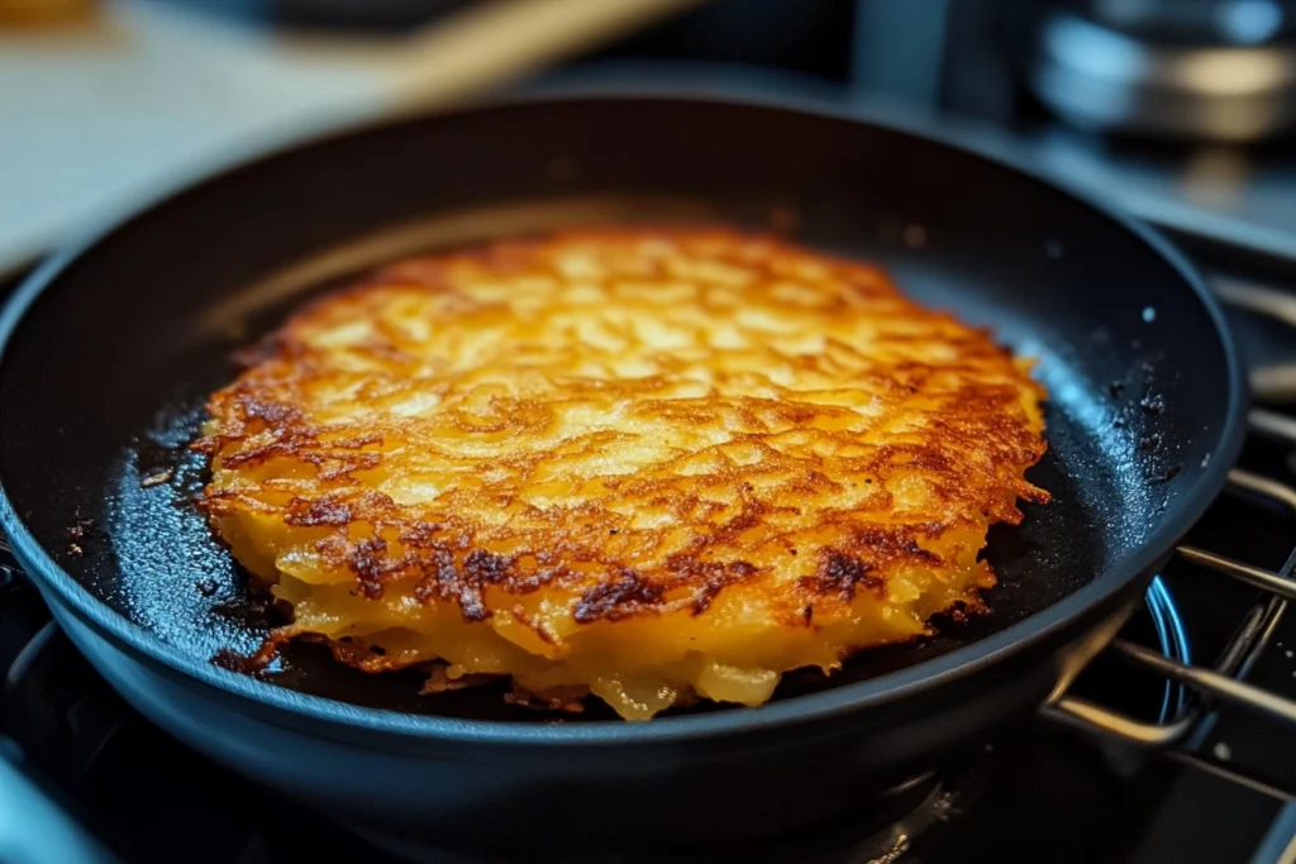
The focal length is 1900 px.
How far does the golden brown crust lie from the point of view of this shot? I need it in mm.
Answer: Roughly 395 millimeters
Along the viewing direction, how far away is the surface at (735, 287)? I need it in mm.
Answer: Roughly 473 millimeters
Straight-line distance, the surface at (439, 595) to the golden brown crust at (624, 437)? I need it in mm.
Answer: Roughly 62 millimeters
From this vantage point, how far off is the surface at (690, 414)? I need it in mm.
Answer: Roughly 402 millimeters
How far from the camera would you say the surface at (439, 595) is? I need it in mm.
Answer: Roughly 352 millimeters
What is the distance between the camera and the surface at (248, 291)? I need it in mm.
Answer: Roughly 483 millimeters
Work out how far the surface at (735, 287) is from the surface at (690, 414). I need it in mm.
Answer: Roughly 79 millimeters
